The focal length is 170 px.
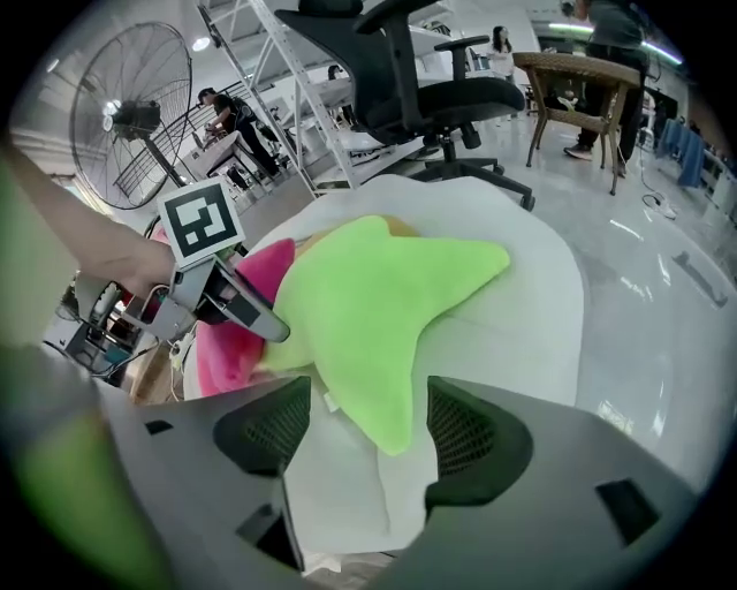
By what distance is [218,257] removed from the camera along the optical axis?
0.423ft

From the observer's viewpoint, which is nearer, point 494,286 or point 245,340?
point 494,286

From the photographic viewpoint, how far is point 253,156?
1484 mm

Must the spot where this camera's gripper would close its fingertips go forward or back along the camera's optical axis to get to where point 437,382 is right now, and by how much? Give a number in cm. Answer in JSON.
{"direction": "back", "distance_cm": 2.5}

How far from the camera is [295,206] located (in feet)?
4.055

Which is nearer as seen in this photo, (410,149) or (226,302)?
(226,302)

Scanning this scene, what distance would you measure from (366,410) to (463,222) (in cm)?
29.1

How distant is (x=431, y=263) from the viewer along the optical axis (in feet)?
0.570

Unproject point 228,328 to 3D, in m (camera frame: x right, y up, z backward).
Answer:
(-0.183, -0.052, -0.198)

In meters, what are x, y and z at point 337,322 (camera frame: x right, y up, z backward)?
(-0.026, -0.031, -0.171)

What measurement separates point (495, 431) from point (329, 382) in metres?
0.148

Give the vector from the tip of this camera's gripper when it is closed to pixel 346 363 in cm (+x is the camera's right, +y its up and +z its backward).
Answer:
(-1.0, -1.5, -4.9)

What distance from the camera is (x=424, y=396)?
5.91 inches

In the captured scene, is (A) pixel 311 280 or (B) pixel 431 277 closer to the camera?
(B) pixel 431 277

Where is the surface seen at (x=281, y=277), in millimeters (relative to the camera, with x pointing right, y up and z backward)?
(-142, 23, -284)

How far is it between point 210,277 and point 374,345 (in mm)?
173

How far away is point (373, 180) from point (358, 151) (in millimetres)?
601

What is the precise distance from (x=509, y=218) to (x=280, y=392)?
33.1cm

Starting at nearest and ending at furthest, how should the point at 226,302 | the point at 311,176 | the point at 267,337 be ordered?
the point at 226,302
the point at 267,337
the point at 311,176

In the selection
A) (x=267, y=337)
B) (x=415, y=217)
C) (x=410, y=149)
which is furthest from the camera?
(x=410, y=149)

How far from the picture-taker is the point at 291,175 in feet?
3.700

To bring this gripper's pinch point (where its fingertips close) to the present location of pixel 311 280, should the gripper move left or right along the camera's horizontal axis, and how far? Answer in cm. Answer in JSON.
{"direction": "left", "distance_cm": 5.7}

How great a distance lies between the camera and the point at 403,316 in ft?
0.547

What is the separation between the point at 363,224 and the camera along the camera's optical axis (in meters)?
0.264

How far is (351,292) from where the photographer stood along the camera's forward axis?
0.179m

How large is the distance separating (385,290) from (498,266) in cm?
12.5

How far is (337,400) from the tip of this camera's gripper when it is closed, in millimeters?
72
